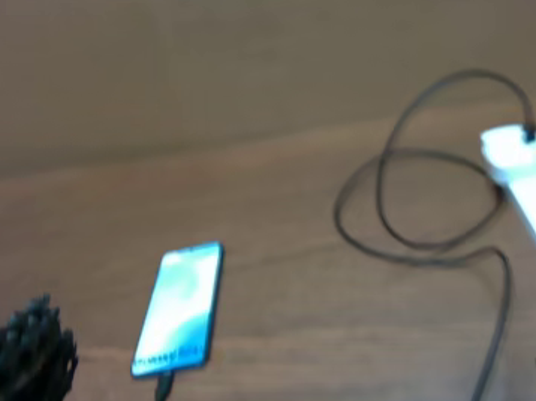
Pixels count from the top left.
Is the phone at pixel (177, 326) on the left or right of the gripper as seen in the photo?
Left
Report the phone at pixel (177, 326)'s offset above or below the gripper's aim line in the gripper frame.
Down: 280 mm
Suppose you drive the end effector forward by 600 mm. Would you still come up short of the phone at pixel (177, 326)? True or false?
False
